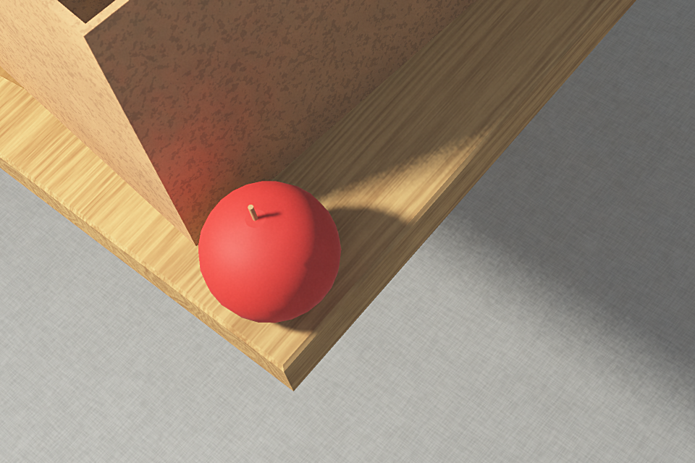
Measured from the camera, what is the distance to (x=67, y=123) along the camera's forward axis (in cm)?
64.8

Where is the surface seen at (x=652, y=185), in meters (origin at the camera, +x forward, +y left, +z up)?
(1.337, -0.348, 0.052)

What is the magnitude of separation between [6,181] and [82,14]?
83.3 cm

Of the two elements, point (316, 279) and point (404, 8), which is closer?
point (316, 279)

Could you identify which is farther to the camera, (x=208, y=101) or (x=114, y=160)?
(x=114, y=160)

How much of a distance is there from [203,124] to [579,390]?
0.77 m

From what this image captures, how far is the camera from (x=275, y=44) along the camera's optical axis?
555 mm

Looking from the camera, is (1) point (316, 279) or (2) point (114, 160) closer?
(1) point (316, 279)

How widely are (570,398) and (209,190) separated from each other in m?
0.73

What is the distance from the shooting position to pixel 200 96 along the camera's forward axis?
0.54 metres

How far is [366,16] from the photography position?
59.5 cm

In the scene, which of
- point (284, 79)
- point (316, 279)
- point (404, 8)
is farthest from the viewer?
point (404, 8)

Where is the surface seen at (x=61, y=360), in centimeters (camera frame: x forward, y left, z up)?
(134.0, 32.7, -14.8)

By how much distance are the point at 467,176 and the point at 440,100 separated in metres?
0.04

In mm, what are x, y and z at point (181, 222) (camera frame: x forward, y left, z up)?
(591, 84, 5)

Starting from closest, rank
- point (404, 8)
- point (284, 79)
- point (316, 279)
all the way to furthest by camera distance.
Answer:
point (316, 279), point (284, 79), point (404, 8)

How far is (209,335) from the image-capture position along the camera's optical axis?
4.355ft

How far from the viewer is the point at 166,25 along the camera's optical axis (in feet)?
1.62

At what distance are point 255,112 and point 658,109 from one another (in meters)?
0.92

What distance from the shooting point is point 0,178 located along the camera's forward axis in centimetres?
148.7

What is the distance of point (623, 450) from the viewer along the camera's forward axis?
3.898ft

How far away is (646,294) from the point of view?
1.27 m
